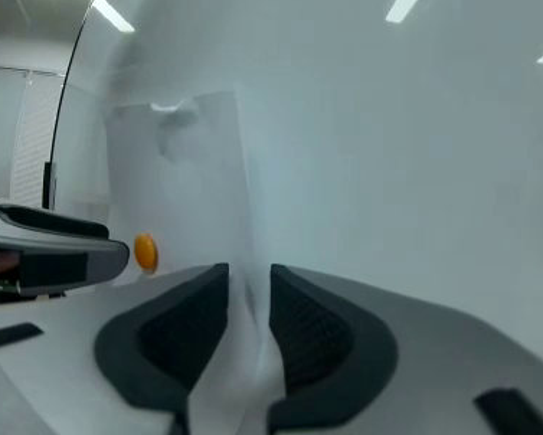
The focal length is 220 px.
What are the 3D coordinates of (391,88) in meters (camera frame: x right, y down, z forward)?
(0.053, -0.051, 0.076)

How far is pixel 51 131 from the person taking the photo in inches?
72.73

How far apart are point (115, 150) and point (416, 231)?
0.233 metres

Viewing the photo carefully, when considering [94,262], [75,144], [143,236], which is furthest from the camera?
[75,144]

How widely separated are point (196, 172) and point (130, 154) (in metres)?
0.081

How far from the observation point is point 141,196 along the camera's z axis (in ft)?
0.510

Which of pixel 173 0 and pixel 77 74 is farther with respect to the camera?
pixel 77 74

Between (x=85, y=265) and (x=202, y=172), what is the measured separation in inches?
3.65

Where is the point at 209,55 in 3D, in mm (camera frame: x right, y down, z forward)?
(-43, -113, 120)

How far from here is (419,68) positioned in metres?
0.067

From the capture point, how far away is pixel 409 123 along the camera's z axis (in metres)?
0.075

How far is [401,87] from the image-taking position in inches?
2.88

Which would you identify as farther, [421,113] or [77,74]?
[77,74]

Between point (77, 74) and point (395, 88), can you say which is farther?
point (77, 74)

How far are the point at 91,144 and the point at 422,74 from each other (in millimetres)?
370

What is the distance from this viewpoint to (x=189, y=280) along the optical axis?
96 millimetres

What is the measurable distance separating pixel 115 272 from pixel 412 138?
182 millimetres

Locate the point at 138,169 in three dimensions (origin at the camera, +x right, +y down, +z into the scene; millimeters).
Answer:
(-107, -35, 154)

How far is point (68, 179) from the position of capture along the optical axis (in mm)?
319

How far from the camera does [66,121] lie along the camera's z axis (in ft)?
1.143

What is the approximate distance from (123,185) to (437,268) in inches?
8.72

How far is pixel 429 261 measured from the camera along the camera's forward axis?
79mm

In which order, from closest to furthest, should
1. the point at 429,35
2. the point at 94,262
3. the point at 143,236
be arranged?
the point at 429,35 < the point at 94,262 < the point at 143,236
